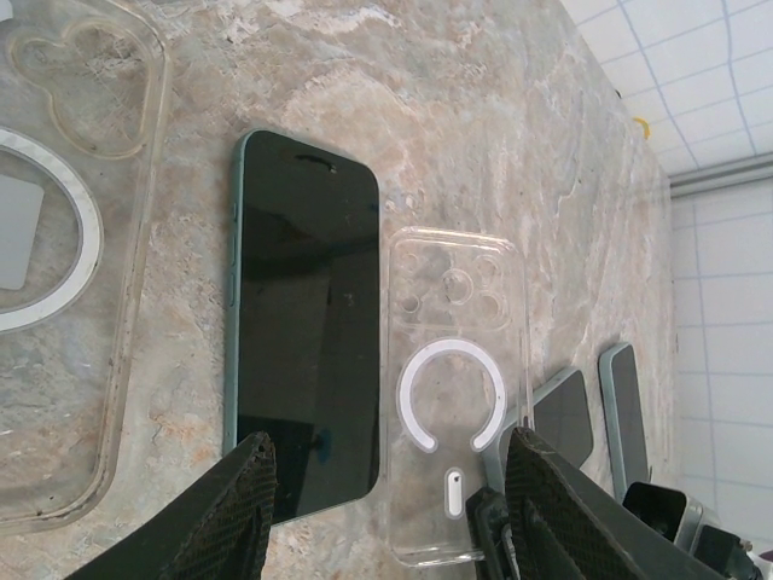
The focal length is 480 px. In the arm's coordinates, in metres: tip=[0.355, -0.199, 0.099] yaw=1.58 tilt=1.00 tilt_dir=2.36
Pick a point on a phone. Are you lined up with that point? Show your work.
Phone: at (302, 335)
Going straight down, the gripper lands at: (184, 420)
Offset right in the picture ≈ 0.041 m
Offset up in the picture ≈ 0.031 m
Picture right, in the arm's axes = (cos(yaw), sin(yaw)) = (cos(1.58), sin(1.58)) = (-0.009, 1.000)
Picture up, in the arm's axes = (-sin(yaw), cos(yaw)) = (-1.000, -0.009)
Move = offset right × picture right + offset up × picture up = 0.041 × (-0.009, 1.000) + 0.031 × (-1.000, -0.009) = (-0.031, 0.041) m
New position = tip + move = (0.355, -0.199) + (-0.031, 0.041) = (0.324, -0.158) m
Distance to move = √((-0.031)² + 0.041²) = 0.051 m
Lined up (within 0.02 m)? 0.051 ≥ 0.02, so no
